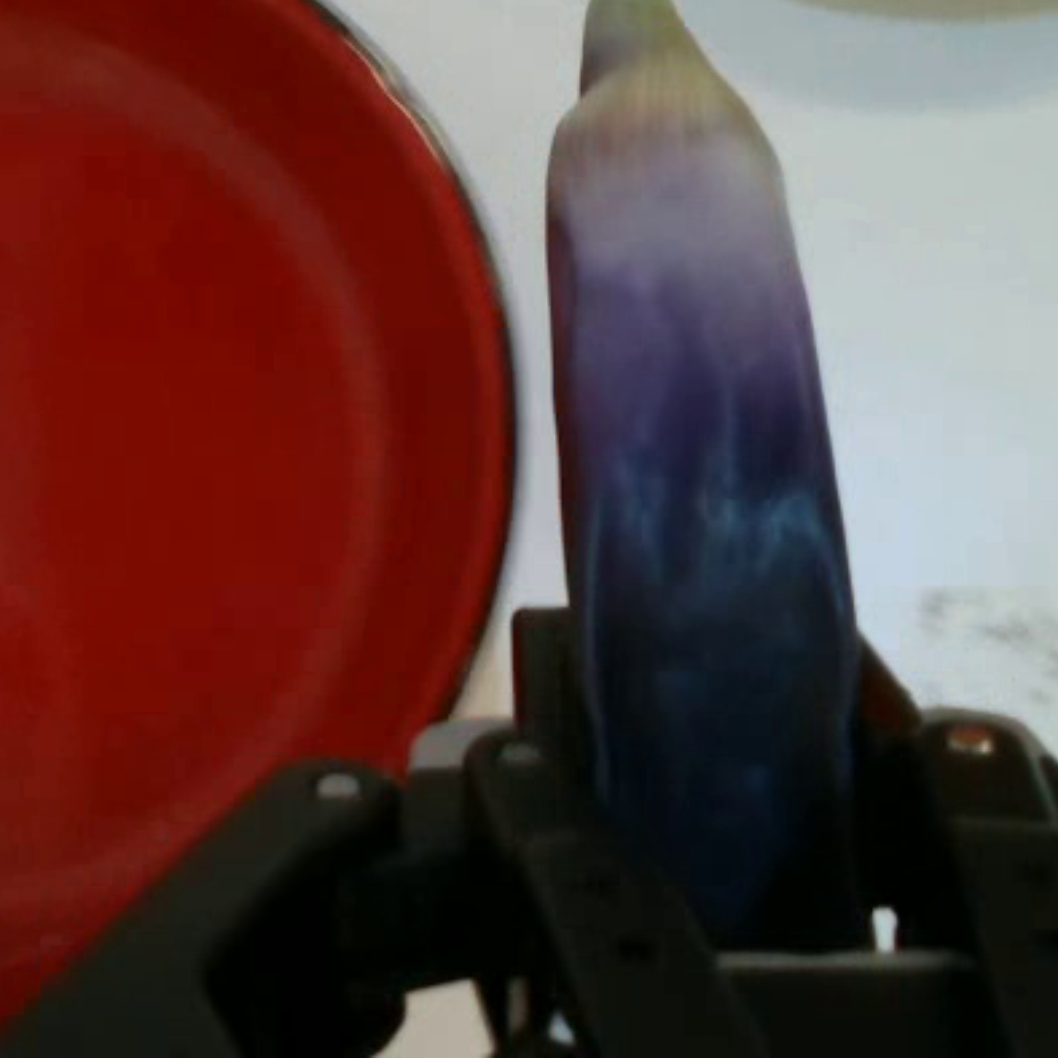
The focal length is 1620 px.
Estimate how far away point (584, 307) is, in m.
0.150
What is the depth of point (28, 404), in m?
0.354
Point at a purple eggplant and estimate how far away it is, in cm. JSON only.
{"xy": [696, 546], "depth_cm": 14.4}
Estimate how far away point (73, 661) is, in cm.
34.1
